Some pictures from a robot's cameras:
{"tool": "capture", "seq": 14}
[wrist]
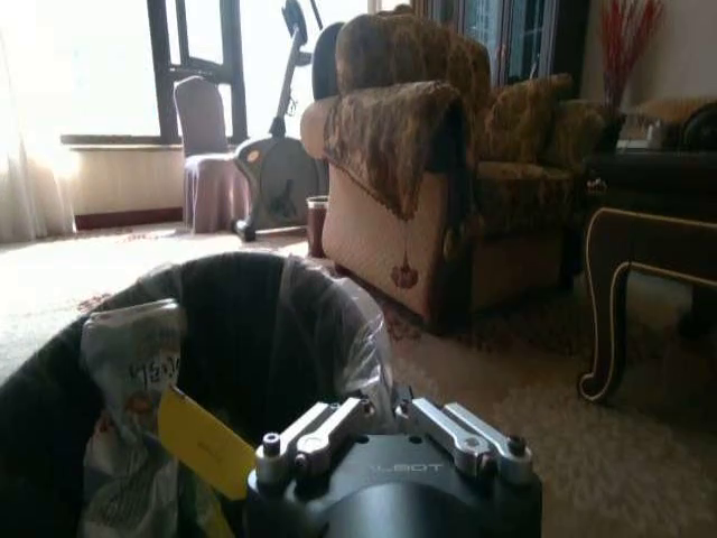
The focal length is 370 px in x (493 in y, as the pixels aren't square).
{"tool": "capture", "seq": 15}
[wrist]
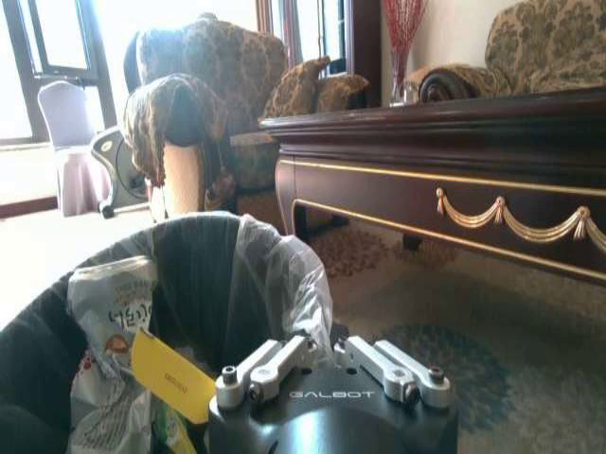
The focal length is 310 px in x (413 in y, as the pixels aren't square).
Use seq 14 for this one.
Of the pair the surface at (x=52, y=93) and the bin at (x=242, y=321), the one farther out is the surface at (x=52, y=93).
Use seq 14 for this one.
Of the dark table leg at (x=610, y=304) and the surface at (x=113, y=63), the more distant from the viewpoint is the surface at (x=113, y=63).
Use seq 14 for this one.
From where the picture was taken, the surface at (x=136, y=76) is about 2.93 m away.
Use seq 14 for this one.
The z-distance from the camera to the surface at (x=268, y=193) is 2.67 m.
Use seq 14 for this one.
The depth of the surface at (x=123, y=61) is 2.88 m.
